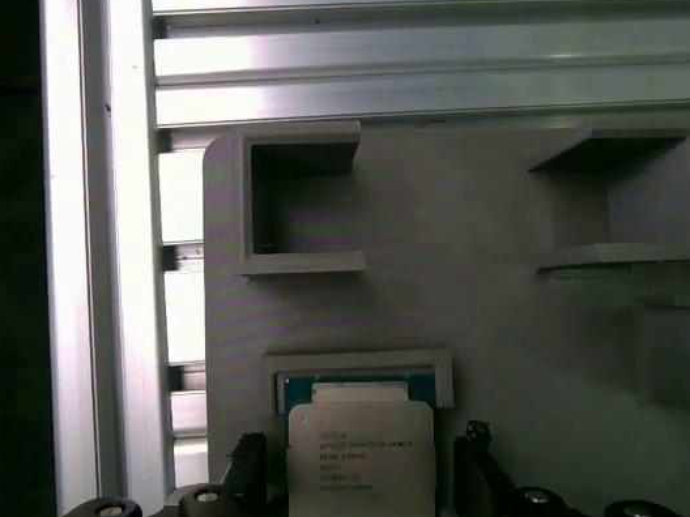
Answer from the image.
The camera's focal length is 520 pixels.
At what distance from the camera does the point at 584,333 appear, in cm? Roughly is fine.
about 17 centimeters
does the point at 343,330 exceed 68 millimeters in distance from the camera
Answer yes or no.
yes
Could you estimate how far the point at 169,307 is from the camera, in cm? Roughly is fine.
about 17 centimeters
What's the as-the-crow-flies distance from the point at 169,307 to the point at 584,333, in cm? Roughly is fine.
about 14 centimeters
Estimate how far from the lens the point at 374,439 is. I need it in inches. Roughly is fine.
about 6 inches
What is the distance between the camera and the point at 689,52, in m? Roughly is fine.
about 0.19 meters
